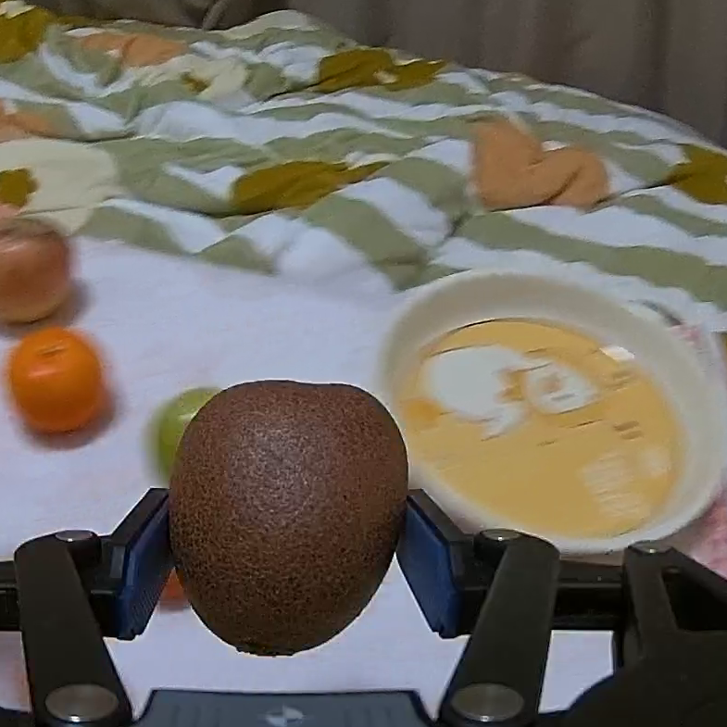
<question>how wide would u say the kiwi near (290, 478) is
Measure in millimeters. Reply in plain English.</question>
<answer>To grasp the kiwi near (290, 478), the gripper must open about 43 mm.</answer>
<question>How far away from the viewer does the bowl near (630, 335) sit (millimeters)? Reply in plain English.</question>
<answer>The range from the camera to the bowl near (630, 335) is 381 mm.</answer>
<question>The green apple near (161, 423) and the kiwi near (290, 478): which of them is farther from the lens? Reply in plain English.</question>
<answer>Between the kiwi near (290, 478) and the green apple near (161, 423), the one that lies farther from the camera is the green apple.</answer>
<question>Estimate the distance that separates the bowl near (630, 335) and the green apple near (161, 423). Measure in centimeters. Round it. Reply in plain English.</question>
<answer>As the crow flies, the bowl near (630, 335) to the green apple near (161, 423) is 28 cm.</answer>
